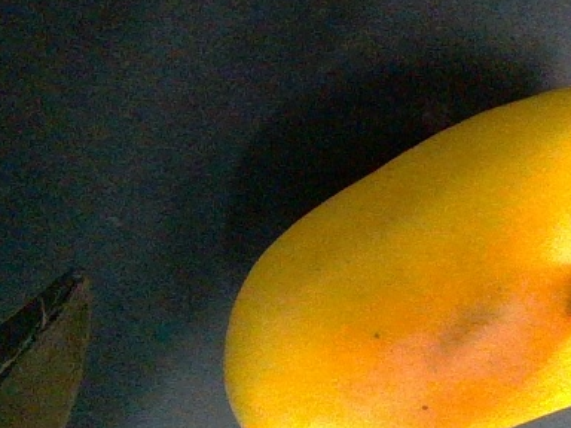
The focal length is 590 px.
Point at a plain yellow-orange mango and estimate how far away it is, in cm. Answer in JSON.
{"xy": [400, 326], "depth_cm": 10.0}
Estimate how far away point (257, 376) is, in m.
0.111
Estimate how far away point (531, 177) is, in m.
0.098
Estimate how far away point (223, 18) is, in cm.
14.3
